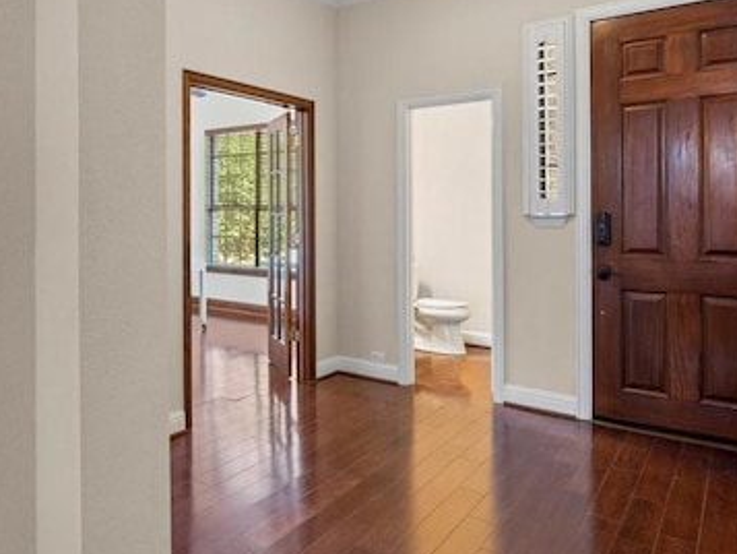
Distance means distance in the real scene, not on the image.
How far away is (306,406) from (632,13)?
3.03 meters

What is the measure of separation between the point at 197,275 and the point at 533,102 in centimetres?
483

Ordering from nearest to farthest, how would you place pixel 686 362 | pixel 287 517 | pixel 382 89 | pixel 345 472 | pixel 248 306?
pixel 287 517 → pixel 345 472 → pixel 686 362 → pixel 382 89 → pixel 248 306

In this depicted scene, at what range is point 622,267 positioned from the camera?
395 cm

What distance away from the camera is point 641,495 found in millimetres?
3160

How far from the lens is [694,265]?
12.4ft

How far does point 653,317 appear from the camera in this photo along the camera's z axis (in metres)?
3.91

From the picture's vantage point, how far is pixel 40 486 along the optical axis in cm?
177

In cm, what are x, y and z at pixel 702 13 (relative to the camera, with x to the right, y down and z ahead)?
(175, -142, 361)

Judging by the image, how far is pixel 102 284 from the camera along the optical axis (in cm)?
168

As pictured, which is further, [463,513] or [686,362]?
[686,362]

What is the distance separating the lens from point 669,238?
12.5ft

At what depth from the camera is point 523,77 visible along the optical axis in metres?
4.06

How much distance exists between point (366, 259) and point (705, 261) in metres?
2.09

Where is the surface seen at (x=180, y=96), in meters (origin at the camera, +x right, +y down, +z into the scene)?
(-1.08, -1.04, 3.40)

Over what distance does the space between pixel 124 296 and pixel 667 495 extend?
2.60 metres

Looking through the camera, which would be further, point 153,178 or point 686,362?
point 686,362

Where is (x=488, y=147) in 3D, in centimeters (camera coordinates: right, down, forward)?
(105, -120, 592)

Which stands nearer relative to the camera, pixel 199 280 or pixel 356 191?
pixel 356 191

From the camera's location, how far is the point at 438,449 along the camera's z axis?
11.6 ft

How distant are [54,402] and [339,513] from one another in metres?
1.43

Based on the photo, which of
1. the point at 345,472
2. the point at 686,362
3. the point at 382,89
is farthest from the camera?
the point at 382,89

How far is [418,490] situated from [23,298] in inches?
78.7
